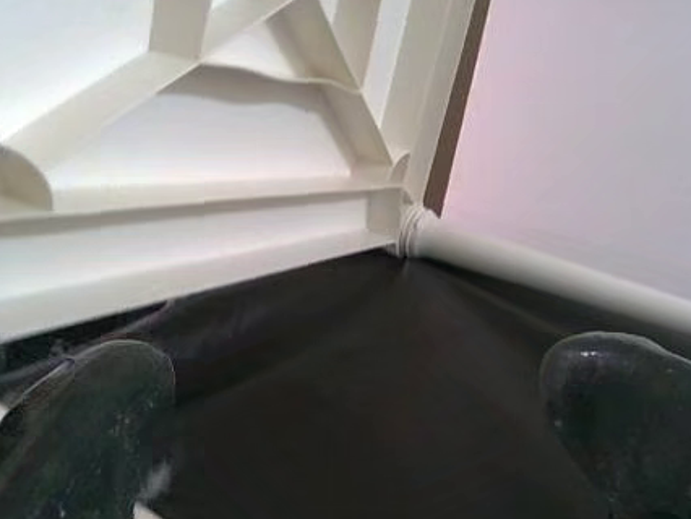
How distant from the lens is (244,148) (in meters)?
0.374

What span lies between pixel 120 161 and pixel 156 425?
0.227 metres

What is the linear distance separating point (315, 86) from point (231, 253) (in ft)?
0.413

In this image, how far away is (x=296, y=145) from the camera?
1.404 ft

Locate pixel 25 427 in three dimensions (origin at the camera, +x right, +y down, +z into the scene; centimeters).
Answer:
(-3.4, 1.8, 6.6)

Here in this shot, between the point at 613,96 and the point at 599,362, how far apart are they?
0.655 m

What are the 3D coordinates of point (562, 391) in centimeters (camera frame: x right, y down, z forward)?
(3.0, 1.9, 9.3)

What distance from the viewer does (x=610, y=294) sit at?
571 millimetres

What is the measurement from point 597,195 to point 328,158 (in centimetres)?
33.8

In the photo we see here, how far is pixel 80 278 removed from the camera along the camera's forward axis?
0.943 feet

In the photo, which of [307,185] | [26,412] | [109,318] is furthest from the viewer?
[307,185]

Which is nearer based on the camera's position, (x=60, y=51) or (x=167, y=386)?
(x=167, y=386)

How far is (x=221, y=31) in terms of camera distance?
0.322 m

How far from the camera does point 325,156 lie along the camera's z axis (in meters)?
0.475

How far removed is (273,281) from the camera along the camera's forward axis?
0.453 m

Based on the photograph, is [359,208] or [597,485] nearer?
[597,485]

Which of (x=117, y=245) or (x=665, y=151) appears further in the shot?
(x=665, y=151)

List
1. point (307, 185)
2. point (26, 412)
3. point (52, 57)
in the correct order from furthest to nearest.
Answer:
1. point (307, 185)
2. point (52, 57)
3. point (26, 412)

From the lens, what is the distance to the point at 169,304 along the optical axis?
352 mm

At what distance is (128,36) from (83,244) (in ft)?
0.302

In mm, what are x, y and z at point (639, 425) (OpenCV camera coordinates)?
(35, 20, 79)

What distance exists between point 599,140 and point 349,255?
0.990 feet

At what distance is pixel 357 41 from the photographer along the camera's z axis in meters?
0.431
